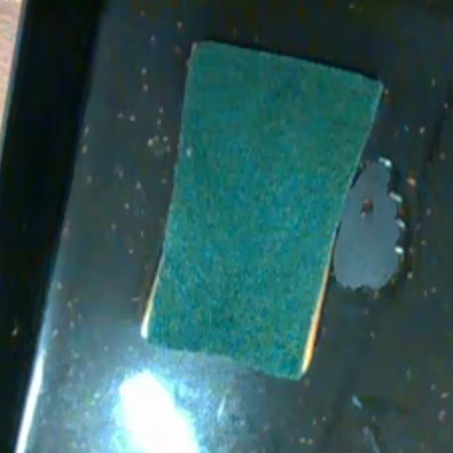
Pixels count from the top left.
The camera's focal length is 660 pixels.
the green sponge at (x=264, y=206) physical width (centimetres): 4.6
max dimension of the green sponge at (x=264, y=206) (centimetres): 8.9
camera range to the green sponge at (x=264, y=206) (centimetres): 19.0
